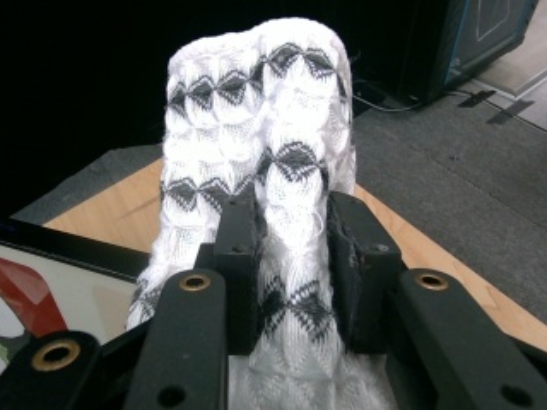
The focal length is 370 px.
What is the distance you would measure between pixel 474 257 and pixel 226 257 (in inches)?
47.43

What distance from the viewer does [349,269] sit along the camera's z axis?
0.079 m

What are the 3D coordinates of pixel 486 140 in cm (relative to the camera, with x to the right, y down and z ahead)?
(78.7, -23.8, 139.9)

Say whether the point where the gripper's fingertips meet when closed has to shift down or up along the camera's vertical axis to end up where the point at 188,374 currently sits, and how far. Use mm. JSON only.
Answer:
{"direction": "down", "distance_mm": 17}

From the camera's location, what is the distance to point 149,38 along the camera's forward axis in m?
1.123

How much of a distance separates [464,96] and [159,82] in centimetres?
122.2

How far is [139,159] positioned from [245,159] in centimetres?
131.8

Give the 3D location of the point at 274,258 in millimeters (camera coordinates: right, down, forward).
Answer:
(0, 13, 87)

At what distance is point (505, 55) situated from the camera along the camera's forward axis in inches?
67.25

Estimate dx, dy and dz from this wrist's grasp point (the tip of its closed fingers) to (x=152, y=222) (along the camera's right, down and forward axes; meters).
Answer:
(-0.172, 0.018, 0.396)

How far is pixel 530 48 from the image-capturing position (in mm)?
1723

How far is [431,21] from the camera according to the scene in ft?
3.949

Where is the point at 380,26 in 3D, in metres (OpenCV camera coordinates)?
(0.373, -0.628, 1.311)

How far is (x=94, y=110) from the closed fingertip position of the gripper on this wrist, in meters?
1.241

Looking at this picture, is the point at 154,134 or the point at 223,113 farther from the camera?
the point at 154,134

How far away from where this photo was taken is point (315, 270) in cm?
8.4

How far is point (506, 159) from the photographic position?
1329 millimetres

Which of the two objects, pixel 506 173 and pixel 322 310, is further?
pixel 506 173

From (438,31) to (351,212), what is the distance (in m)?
1.368

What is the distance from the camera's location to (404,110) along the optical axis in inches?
61.54

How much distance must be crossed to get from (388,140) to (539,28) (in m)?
1.082

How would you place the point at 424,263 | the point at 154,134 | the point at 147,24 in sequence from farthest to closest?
1. the point at 154,134
2. the point at 147,24
3. the point at 424,263

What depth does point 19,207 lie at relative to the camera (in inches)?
47.72

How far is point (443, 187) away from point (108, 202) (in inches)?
43.78

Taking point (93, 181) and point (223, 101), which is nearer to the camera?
point (223, 101)

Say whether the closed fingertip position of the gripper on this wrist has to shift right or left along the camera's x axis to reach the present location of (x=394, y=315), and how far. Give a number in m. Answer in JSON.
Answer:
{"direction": "right", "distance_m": 0.018}

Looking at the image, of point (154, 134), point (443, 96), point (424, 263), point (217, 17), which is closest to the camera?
point (424, 263)
